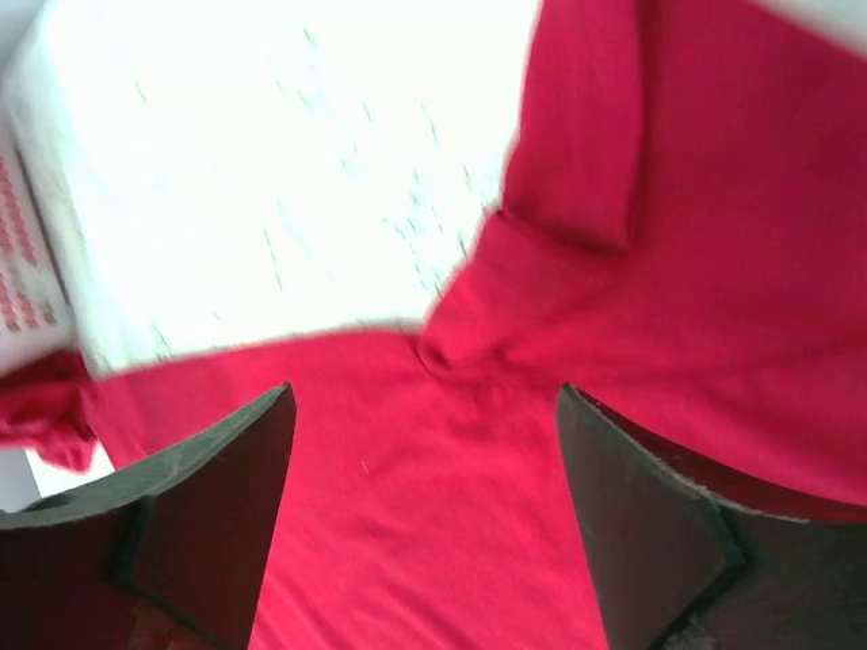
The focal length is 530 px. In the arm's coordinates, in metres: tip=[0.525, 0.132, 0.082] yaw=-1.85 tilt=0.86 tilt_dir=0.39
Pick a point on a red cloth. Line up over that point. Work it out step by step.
Red cloth: pixel (669, 260)
Where the gripper would land: (523, 350)
Gap right in the picture ~ 0.048 m
Gap up in the picture ~ 0.037 m
Picture right, in the arm's axes = (cos(yaw), sin(yaw)) = (cos(-1.85), sin(-1.85)) = (-0.276, -0.961)
Picture up, in the arm's axes = (-sin(yaw), cos(yaw)) = (0.961, -0.276)
Move = gap right * picture right + gap up * picture up = 0.048 * (-0.276, -0.961) + 0.037 * (0.961, -0.276) = (0.022, -0.056) m
New position = tip + move = (0.525, 0.132) + (0.022, -0.056) = (0.547, 0.076) m
Distance to move = sqrt(0.022**2 + (-0.056)**2) = 0.060 m
Lined up already (within 0.02 m)? 0.060 >= 0.02, so no
